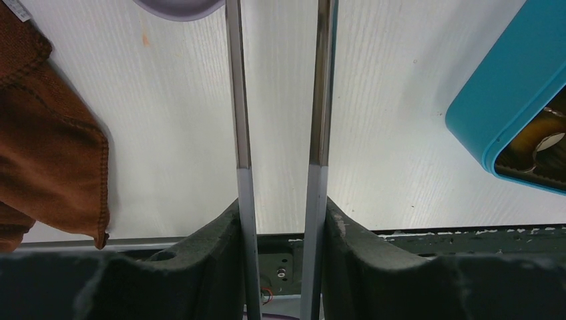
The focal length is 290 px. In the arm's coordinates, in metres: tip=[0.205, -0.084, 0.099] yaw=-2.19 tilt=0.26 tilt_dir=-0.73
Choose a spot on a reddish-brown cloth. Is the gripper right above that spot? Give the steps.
Reddish-brown cloth: pixel (53, 143)
Where the gripper would land: (280, 115)
Offset right in the image ≈ -0.163 m
Offset up in the image ≈ -0.007 m
Image right, in the arm's axes = (cos(yaw), sin(yaw)) = (cos(-2.19), sin(-2.19)) = (-0.580, -0.814)
Image up, in the arm's axes = (-sin(yaw), cos(yaw)) = (0.814, -0.580)
Move = offset right * image right + offset up * image up = -0.163 * (-0.580, -0.814) + (-0.007) * (0.814, -0.580) = (0.089, 0.137) m
New position = tip + move = (0.205, -0.084) + (0.089, 0.137) = (0.294, 0.053) m
Distance to move = sqrt(0.089^2 + 0.137^2) = 0.163 m
Lined up (within 0.02 m)? 0.163 >= 0.02, so no
